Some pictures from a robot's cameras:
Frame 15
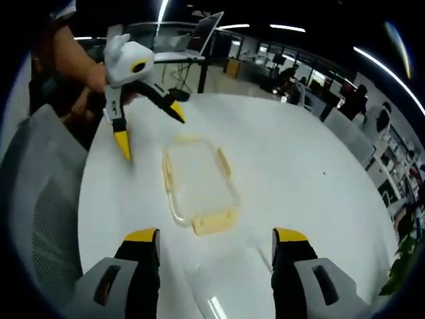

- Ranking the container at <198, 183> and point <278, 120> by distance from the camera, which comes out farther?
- Point <278, 120>
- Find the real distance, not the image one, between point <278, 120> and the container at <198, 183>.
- About 17.6 inches
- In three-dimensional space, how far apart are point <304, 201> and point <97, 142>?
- About 19.4 inches
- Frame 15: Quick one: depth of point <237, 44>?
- About 131.0 inches
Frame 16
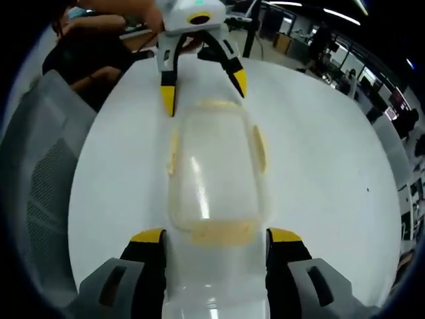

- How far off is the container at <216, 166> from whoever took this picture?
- About 6.7 inches
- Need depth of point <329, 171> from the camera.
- About 7.4 inches
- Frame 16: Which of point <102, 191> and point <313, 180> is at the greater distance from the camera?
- Point <313, 180>
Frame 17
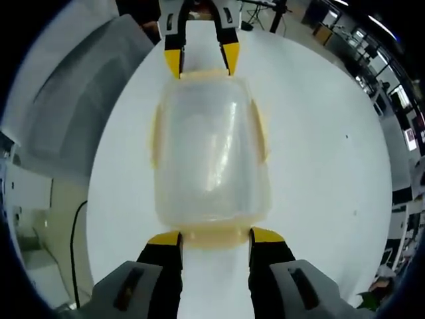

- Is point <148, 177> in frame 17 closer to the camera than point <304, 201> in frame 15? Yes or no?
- Yes
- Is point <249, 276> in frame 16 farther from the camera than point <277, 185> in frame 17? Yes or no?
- No
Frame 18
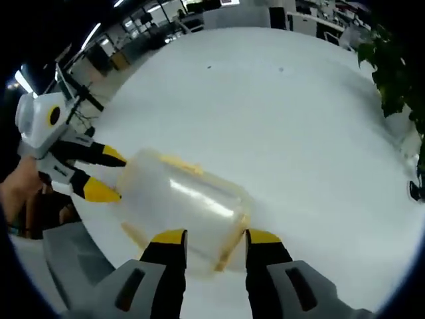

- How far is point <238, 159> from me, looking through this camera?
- About 8.7 inches
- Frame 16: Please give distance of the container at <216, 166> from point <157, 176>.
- About 2.8 inches
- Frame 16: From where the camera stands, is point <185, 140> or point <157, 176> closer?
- Point <157, 176>
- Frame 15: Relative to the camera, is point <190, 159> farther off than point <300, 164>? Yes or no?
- No
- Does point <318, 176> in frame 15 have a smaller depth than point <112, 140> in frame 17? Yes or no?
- No
